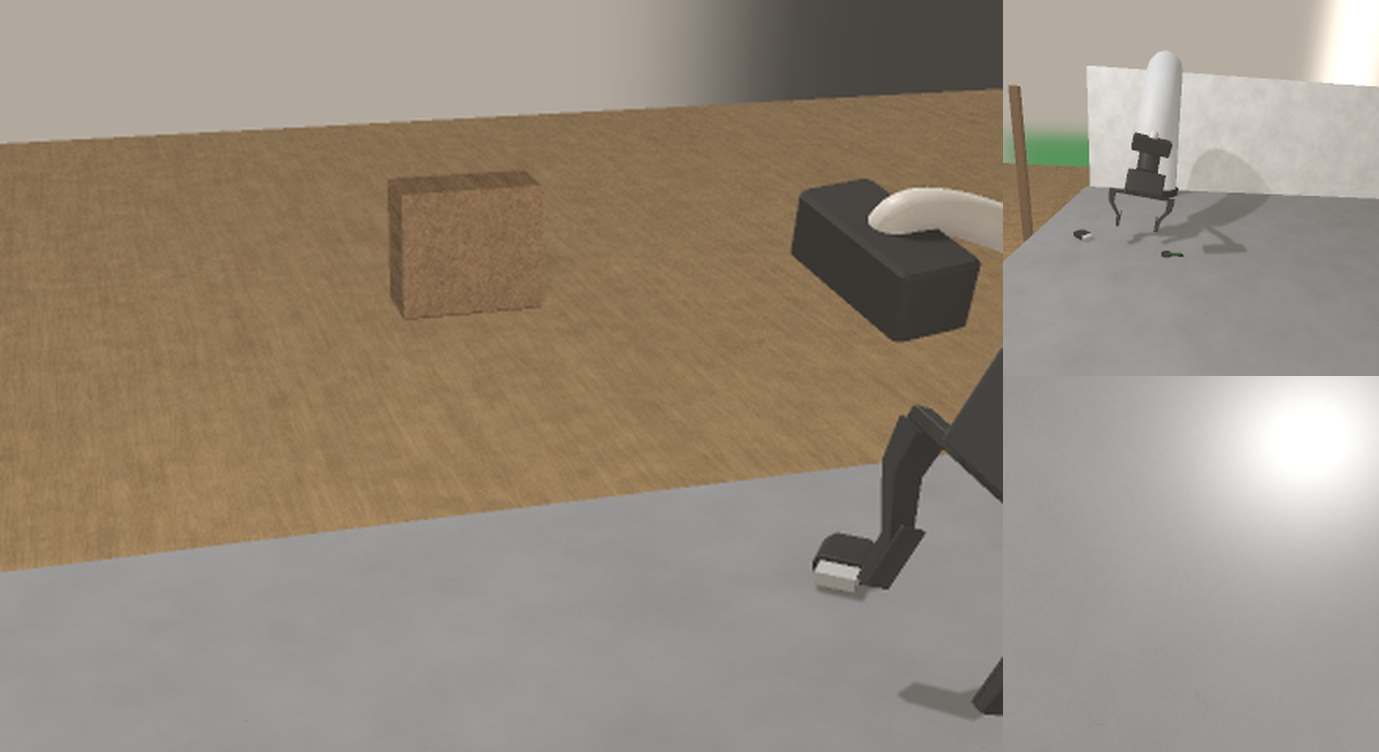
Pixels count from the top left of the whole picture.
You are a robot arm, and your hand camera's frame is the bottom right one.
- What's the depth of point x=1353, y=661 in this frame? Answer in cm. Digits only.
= 20.4
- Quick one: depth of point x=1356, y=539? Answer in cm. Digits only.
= 20.3
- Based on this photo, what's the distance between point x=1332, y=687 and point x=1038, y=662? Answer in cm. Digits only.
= 6.2
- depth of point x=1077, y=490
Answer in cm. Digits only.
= 18.1
